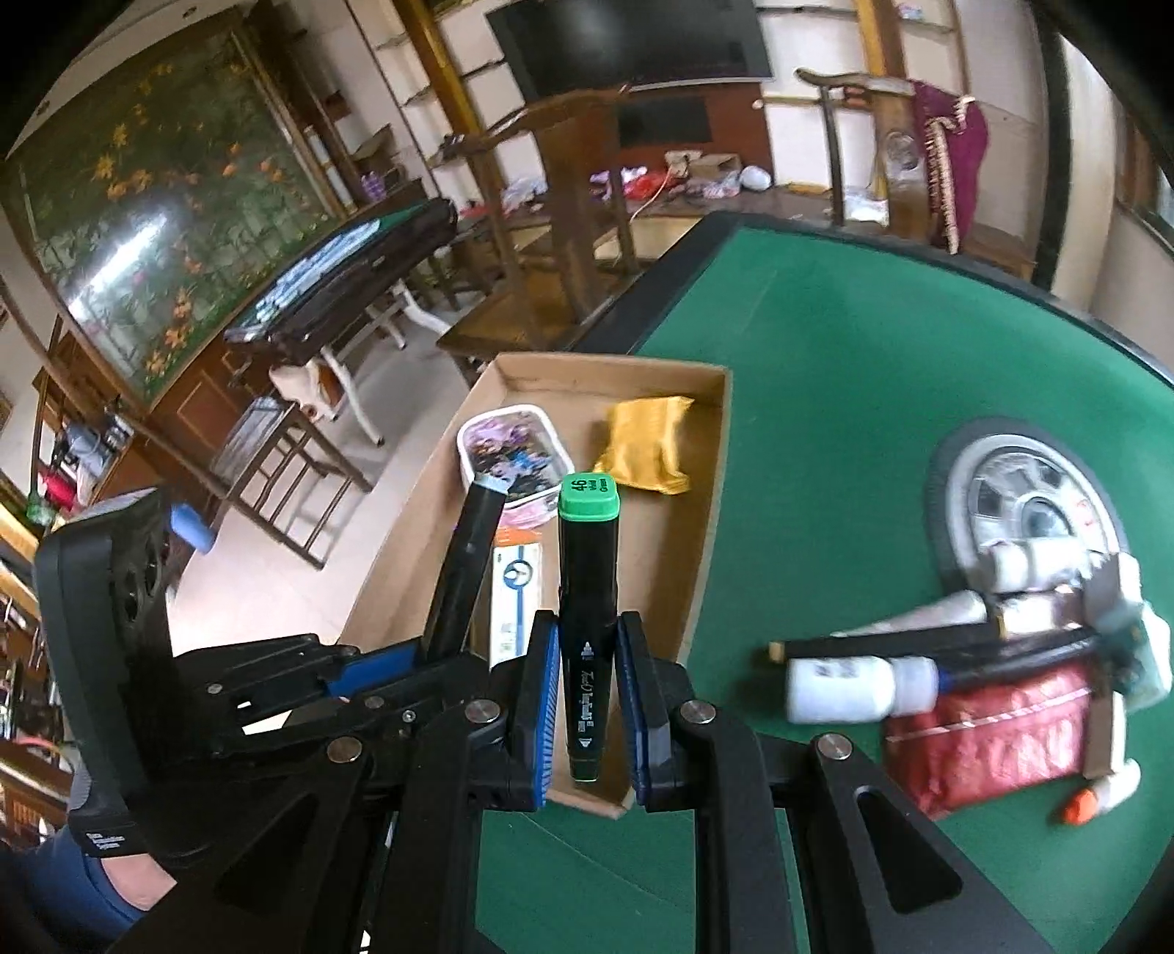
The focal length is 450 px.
Question: Judging from the image, how far is the black marker seen at 588,501 from the cardboard box seen at 666,534, in centimeters?
Answer: I get 19 cm.

